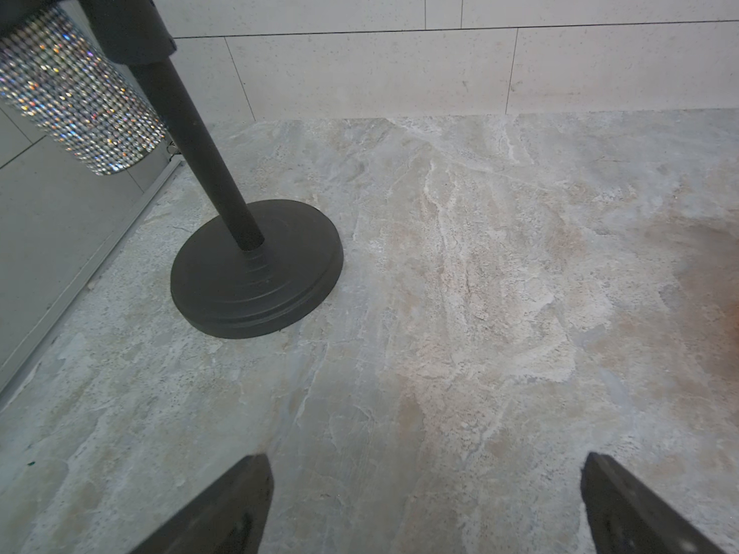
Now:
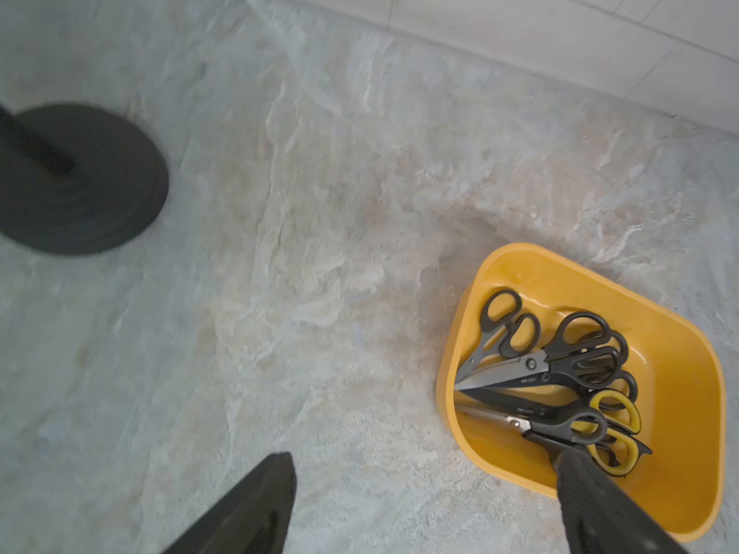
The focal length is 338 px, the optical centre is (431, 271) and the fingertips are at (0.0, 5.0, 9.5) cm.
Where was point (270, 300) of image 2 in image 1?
[478, 356]
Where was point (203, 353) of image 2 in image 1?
[408, 436]
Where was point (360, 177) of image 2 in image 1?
[535, 213]
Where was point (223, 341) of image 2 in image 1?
[432, 418]
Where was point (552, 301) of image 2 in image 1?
out of view
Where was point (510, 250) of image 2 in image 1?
out of view
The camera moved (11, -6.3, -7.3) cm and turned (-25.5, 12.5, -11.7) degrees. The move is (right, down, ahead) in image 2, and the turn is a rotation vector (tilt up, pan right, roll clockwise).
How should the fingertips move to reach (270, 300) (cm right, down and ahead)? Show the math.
Same point in image 1: (478, 356)
Lens distortion: small
Without the rotation = (478, 356) rotated by (25.5, -12.5, 11.7) degrees = (401, 203)
Shift in x = 401 − 270 = 131 px
Pixels from centre = 401 − 431 = -30 px
Depth = (focal length × move right − pixels from centre × move ahead) ÷ shift = (338 × 11 − (-30) × (-7.3)) ÷ 131 = (3718 − 219) ÷ 131 = 3499 ÷ 131 = 26.7 cm
Right of the camera = (x − centre x) × depth ÷ focal length = (270 − 431) × 26.7 ÷ 338 = -12.7 cm
Down from the camera = (y − centre y) × depth ÷ focal length = (300 − 271) × 26.7 ÷ 338 = 2.3 cm
From the fingertips = (right, down, depth) − fingertips = (-12.7, 2.3, 26.7) − (0.0, 5.0, 9.5) = (-12.7, -2.7, 17.2) cm
Between the fingers? no
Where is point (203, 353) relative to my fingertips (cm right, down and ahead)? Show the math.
Same point in image 1: (408, 436)
Lens distortion: small
Without the rotation = (408, 436) rotated by (25.5, -12.5, 11.7) degrees = (320, 263)
Shift in x = 320 − 203 = 117 px
Pixels from centre = 320 − 431 = -111 px
Depth = (focal length × move right − pixels from centre × move ahead) ÷ shift = (338 × 11 − (-111) × (-7.3)) ÷ 117 = (3718 − 810.3) ÷ 117 = 2907.7 ÷ 117 = 24.9 cm
Right of the camera ≈ -16.8 cm
Down from the camera ≈ 5.6 cm
From the fingertips = (right, down, depth) − fingertips = (-16.8, 5.6, 24.9) − (0.0, 5.0, 9.5) = (-16.8, 0.6, 15.4) cm
Between the fingers? no
